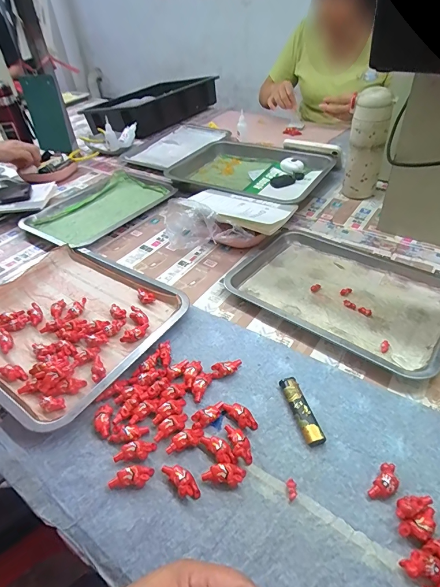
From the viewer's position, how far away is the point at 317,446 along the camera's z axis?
0.361 metres

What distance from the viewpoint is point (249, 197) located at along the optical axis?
70.9 cm

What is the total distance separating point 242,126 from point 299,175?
30.1 cm

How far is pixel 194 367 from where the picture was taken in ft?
1.424

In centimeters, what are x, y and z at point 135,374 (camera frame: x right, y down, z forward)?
(-10.5, 10.1, 43.2)

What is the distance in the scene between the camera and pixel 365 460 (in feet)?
1.144

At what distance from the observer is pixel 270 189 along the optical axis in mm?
807

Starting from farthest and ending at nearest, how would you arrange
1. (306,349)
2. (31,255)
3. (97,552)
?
(31,255) > (306,349) > (97,552)

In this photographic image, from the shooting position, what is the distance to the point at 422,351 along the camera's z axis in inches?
17.24

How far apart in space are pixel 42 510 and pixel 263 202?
583 mm

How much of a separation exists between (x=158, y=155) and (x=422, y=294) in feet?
2.711

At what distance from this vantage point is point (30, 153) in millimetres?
953

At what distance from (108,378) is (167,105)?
1.102 meters

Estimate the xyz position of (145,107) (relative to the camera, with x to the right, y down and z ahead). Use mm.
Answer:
(-253, -631, 1172)

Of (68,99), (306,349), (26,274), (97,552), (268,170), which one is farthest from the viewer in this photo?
(68,99)

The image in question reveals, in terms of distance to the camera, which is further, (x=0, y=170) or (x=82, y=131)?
(x=82, y=131)

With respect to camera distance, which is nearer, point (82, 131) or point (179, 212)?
point (179, 212)

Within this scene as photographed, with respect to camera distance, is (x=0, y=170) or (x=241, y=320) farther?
(x=0, y=170)

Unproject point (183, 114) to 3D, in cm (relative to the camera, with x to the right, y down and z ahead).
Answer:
(-12.9, -63.0, 121.5)

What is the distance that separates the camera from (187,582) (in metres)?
0.240

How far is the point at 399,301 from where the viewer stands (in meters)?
0.508

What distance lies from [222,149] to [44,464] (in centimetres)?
84.5

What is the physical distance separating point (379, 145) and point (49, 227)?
69.8 centimetres
